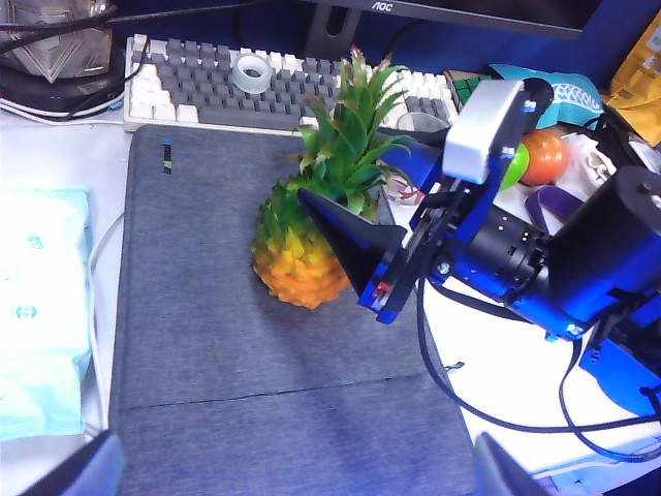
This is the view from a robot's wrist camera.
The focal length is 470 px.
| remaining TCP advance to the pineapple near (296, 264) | 25.8 centimeters. |
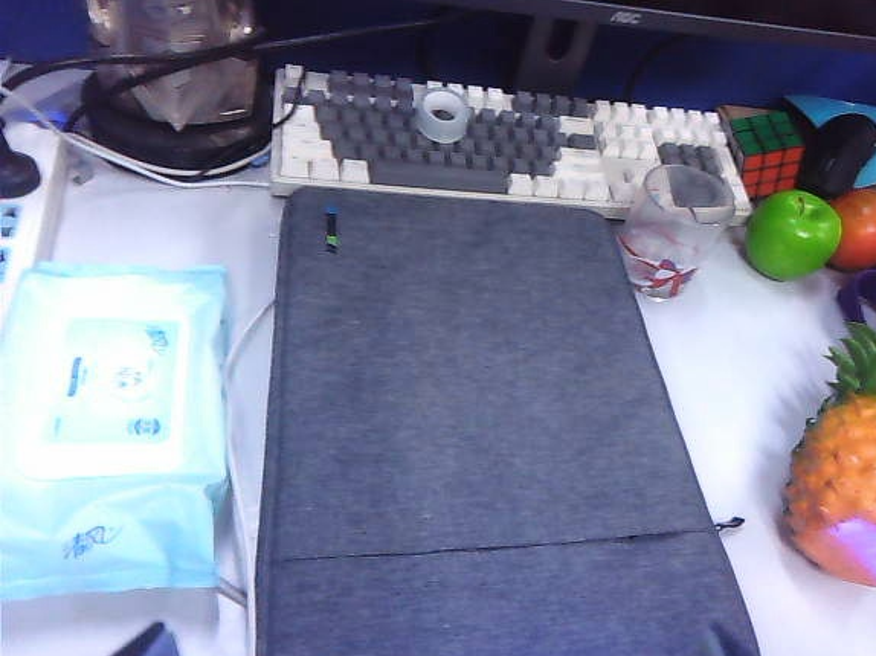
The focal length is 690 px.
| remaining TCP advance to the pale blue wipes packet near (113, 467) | 21.5 centimeters. |
